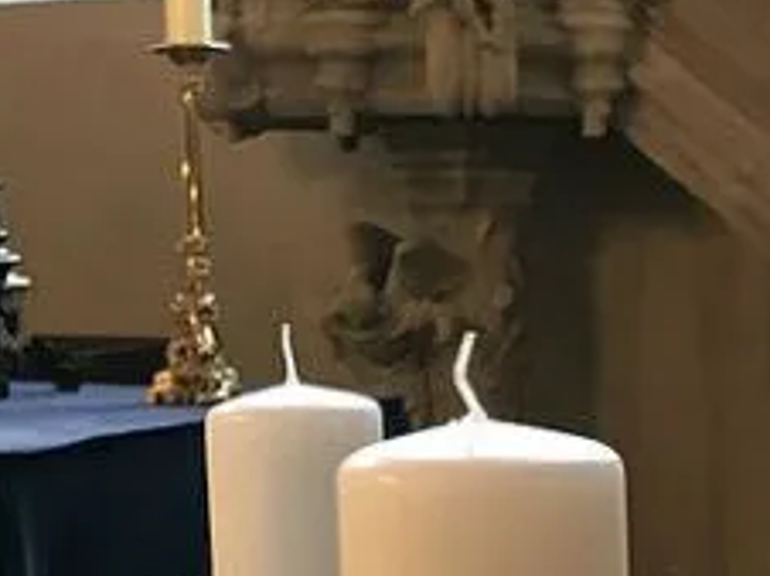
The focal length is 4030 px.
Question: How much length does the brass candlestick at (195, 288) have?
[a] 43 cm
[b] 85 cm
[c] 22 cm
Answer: a

